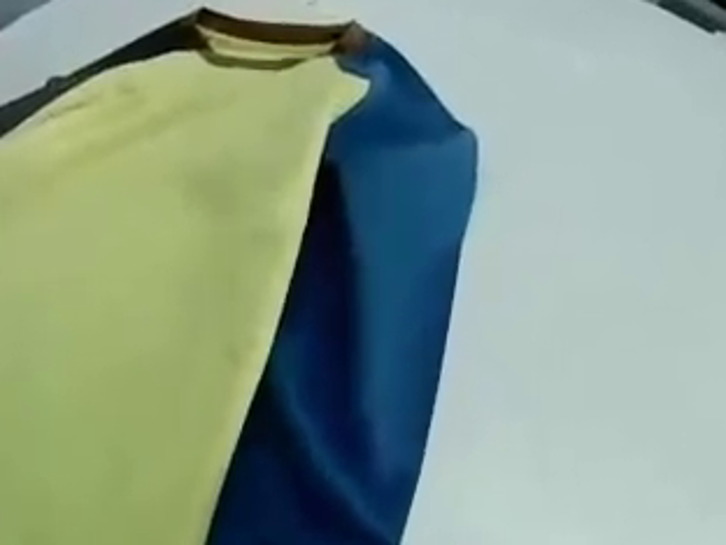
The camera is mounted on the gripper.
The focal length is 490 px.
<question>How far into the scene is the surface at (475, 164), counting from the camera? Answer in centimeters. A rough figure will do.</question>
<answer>26 centimeters</answer>
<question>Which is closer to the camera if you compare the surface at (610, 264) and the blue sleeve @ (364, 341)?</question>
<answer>The blue sleeve @ (364, 341)</answer>
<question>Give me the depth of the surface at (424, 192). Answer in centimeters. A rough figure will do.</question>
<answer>23 centimeters</answer>
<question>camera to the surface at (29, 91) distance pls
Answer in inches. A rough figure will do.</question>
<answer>14 inches</answer>
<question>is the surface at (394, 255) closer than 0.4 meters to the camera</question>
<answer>Yes</answer>
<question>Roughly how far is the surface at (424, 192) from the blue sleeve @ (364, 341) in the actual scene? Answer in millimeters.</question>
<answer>87 millimeters</answer>
